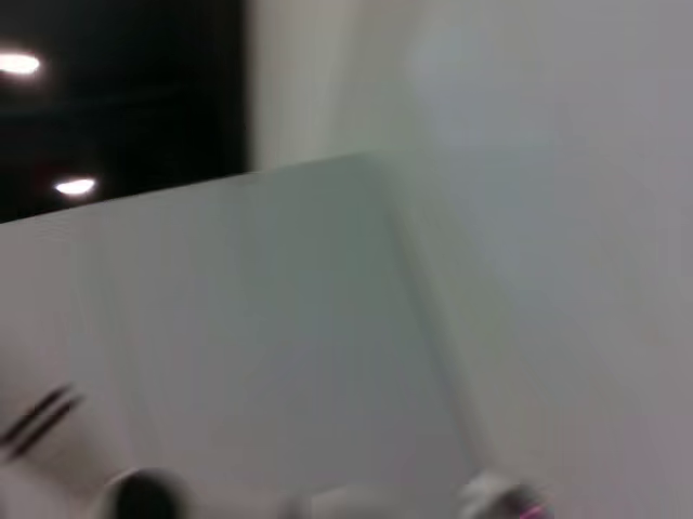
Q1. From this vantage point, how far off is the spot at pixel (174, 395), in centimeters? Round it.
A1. 141 centimeters.

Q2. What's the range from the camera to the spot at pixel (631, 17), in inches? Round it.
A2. 27 inches.

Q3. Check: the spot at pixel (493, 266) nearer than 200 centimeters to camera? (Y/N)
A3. Y.

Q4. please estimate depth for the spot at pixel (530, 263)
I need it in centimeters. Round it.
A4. 102 centimeters.

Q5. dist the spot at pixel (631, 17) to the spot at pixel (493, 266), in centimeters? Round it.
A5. 53 centimeters.

